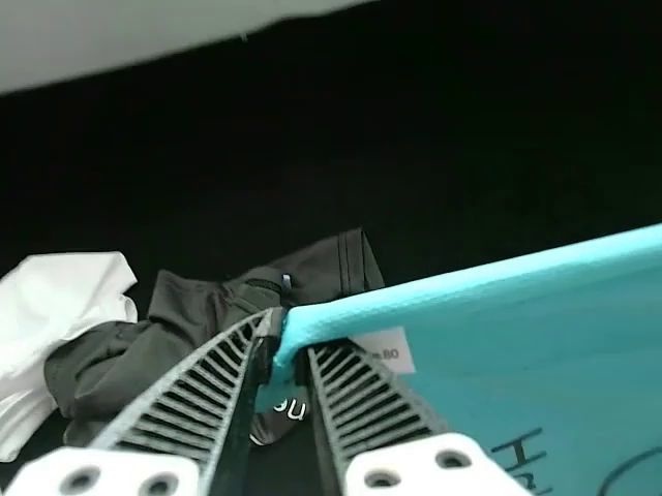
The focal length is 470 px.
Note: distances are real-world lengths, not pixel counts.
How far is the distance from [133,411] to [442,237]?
0.308 meters

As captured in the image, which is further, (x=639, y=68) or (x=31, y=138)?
(x=31, y=138)

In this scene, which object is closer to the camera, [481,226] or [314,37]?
[481,226]

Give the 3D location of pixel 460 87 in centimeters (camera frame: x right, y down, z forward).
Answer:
(12.6, -13.8, 42.1)

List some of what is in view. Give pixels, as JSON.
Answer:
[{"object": "teal shirt", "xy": [517, 320]}, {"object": "white shirt", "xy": [51, 310]}, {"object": "crumpled dark grey shirt", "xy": [196, 320]}]

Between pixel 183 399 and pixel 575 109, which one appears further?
pixel 575 109

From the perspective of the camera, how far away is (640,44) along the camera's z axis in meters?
0.393

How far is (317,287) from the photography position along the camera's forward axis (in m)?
0.367

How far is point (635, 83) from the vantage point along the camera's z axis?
37.9 cm

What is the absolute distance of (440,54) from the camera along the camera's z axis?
0.443 meters

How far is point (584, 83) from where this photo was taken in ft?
1.281

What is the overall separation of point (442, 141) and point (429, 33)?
12.8cm

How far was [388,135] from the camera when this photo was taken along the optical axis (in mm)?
417

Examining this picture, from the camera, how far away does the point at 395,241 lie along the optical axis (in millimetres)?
372

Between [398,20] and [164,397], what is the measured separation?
47.3cm

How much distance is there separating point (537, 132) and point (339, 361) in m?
0.343

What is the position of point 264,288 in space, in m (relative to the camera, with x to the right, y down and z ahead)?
(-0.044, 0.037, 0.372)

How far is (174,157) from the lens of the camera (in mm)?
475
